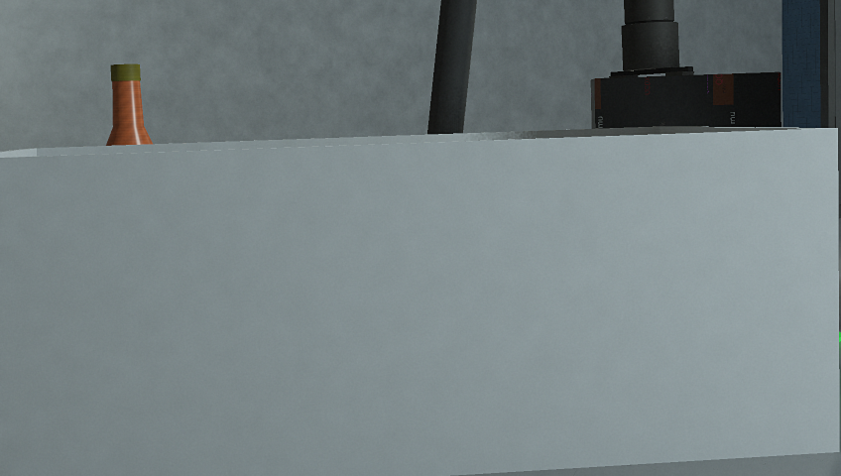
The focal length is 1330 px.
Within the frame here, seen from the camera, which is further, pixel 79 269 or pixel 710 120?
pixel 710 120

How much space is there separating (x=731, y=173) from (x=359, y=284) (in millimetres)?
257

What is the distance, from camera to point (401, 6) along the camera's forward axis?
165.86 inches

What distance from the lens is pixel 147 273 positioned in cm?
84.7

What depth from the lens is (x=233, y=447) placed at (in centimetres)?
86.2

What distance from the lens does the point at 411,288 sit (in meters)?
0.86

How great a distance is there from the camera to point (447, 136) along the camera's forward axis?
4.110 ft

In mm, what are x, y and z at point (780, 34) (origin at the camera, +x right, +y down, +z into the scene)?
(1378, -781, 5095)

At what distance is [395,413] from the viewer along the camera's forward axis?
871 millimetres

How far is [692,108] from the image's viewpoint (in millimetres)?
1408

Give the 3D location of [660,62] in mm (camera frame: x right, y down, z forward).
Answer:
(304, -222, 1687)

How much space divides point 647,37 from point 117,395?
102.7cm

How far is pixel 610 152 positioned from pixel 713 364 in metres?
0.16

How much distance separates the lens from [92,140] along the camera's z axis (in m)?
3.72

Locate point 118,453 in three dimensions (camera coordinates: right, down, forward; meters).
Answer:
(-0.194, 0.139, 0.855)

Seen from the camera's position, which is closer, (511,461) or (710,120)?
(511,461)

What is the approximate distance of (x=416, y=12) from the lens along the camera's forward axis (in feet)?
13.92

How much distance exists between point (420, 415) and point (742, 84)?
27.08 inches

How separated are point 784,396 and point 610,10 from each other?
388.7 centimetres
